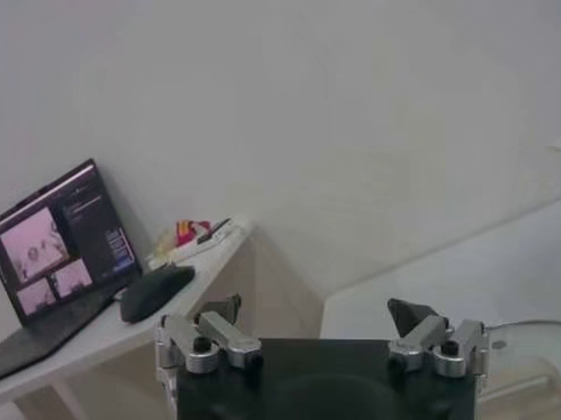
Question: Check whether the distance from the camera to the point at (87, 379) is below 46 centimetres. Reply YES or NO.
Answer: NO

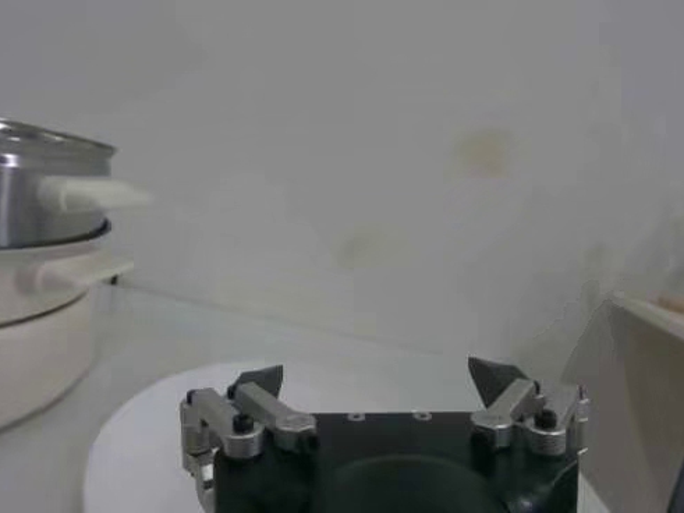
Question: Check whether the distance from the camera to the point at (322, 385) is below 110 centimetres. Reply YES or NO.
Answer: YES

